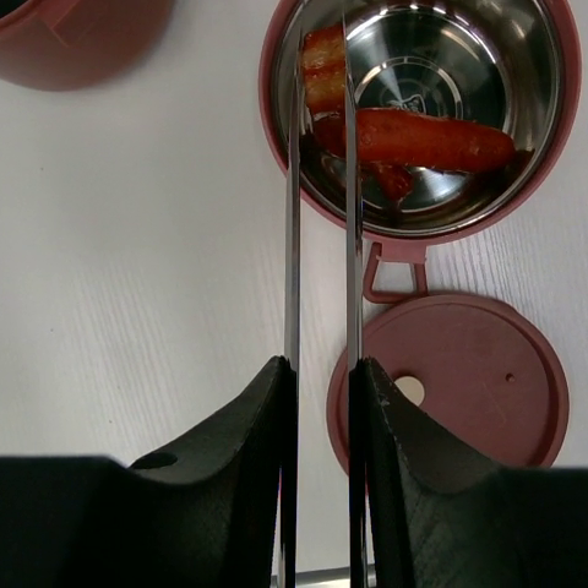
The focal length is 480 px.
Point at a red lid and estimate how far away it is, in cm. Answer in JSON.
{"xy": [489, 373], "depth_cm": 29.1}
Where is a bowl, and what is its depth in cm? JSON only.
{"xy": [489, 61], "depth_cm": 25.5}
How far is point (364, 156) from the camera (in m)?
0.24
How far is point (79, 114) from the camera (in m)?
0.29
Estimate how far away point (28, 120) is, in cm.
29.3
